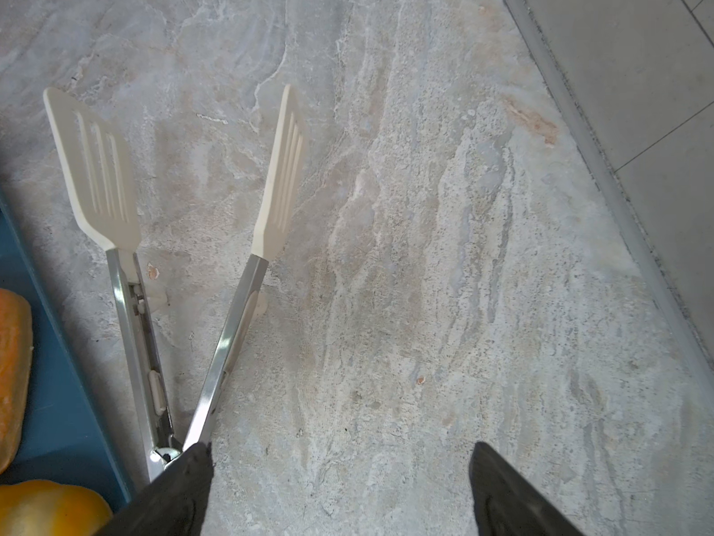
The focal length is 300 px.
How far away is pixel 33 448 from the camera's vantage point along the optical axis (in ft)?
0.54

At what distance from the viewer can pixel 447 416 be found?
7.63 inches

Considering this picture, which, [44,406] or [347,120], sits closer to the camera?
[44,406]

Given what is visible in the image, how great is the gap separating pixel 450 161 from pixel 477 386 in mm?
158

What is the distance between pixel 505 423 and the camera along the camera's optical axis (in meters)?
0.20

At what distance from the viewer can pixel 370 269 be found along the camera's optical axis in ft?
0.72

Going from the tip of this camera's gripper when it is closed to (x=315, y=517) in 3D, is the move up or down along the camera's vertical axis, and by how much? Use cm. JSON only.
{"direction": "down", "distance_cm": 8.4}

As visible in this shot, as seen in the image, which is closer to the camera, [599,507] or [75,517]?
[75,517]

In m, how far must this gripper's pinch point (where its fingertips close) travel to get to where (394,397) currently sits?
0.11

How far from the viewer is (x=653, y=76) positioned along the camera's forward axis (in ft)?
0.90

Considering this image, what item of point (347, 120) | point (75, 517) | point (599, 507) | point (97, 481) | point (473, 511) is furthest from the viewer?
point (347, 120)

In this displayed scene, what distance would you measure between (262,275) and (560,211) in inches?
8.82

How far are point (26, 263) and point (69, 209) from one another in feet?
0.16

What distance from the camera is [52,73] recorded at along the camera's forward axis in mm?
252

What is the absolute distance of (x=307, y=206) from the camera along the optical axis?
23.1 cm

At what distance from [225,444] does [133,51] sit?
31.8cm

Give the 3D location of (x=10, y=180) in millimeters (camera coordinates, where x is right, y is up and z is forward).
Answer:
(-273, 65, 220)

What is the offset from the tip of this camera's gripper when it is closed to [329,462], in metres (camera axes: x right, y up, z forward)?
(-0.009, -0.057, 0.090)

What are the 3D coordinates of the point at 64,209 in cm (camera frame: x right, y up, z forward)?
(-22.4, 4.2, 21.6)

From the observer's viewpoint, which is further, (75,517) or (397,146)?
(397,146)

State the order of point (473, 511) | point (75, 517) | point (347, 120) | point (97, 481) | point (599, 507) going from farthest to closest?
point (347, 120) → point (599, 507) → point (97, 481) → point (75, 517) → point (473, 511)

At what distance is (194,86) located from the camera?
0.26 m

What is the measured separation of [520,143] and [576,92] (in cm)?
13.3

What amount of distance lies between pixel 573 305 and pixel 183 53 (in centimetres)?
36.8

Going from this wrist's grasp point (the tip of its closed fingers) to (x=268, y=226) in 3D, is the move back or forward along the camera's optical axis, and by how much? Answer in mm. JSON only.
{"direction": "forward", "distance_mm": 74}

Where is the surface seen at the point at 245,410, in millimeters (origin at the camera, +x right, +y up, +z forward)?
(-73, -87, 185)

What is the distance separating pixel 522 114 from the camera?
267mm
